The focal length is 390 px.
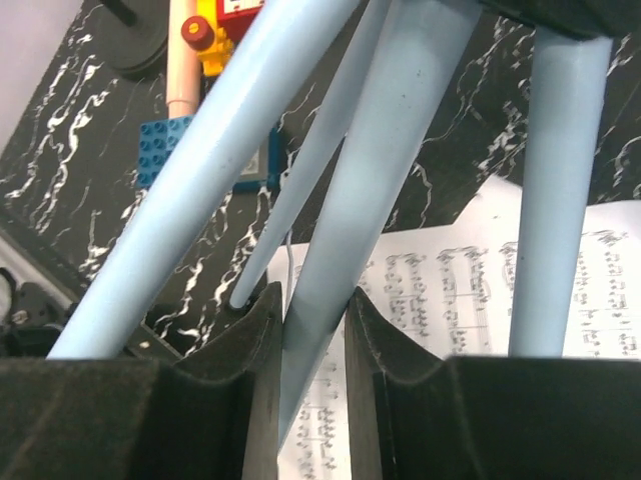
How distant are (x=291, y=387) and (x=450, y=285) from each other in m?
0.201

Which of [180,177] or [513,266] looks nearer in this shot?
[180,177]

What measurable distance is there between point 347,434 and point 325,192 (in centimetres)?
20.1

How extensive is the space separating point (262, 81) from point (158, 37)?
0.426 m

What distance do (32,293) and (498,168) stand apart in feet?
1.623

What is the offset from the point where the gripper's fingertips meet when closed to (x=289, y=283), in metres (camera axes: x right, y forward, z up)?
(-0.026, 0.195, -0.015)

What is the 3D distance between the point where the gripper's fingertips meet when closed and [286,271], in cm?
20.0

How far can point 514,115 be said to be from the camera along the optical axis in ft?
1.001

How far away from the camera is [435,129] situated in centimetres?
32.4

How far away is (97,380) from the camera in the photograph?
0.032 metres

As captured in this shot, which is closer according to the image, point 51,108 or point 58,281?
point 58,281

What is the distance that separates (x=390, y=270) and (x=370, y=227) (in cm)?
21.1

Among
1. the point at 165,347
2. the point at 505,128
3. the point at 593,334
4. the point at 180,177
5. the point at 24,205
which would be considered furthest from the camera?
the point at 24,205

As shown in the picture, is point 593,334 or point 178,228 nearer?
point 178,228

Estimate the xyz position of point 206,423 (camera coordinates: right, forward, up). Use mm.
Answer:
(-14, 49, -23)

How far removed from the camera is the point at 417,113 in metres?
0.100

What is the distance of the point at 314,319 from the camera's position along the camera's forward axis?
0.126 meters

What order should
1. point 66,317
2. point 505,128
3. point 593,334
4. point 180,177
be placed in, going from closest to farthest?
point 180,177, point 593,334, point 505,128, point 66,317

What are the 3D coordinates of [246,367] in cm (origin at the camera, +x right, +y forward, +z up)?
(-1.4, 7.4, -2.3)

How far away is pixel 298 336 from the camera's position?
0.128 metres

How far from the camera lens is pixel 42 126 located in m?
0.481

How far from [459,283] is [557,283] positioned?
19.0 centimetres

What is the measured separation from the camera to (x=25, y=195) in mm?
474

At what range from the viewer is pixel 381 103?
0.328ft

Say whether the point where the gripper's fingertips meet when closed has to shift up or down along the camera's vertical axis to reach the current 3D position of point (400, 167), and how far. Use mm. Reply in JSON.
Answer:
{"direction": "up", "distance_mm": 41}

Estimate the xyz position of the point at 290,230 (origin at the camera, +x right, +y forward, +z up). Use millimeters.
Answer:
(-27, 352, 12)

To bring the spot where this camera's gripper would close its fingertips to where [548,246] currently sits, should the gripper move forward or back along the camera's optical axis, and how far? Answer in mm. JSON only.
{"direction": "back", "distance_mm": 38}
